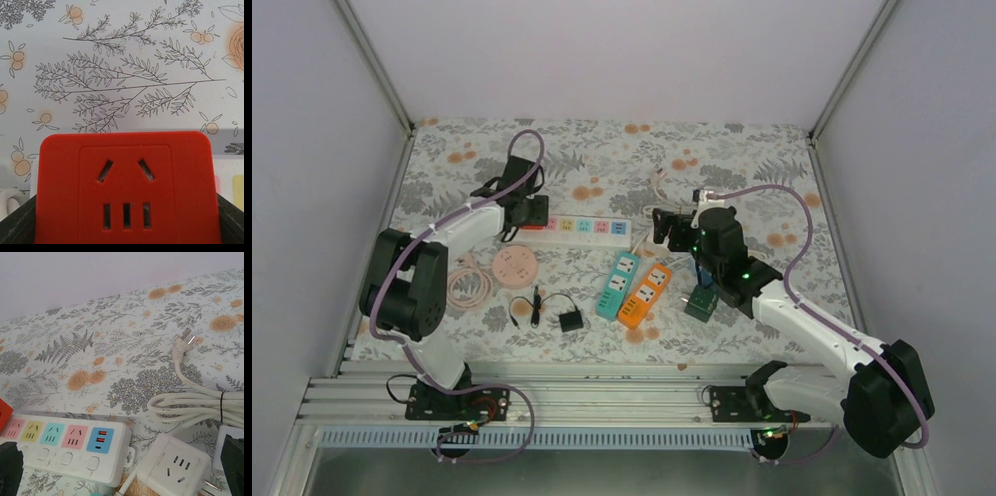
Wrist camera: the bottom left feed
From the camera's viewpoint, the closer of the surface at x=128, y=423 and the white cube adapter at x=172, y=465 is the white cube adapter at x=172, y=465.
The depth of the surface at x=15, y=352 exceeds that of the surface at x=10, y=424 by 20.0 cm.
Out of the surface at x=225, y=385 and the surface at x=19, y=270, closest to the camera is the surface at x=225, y=385.
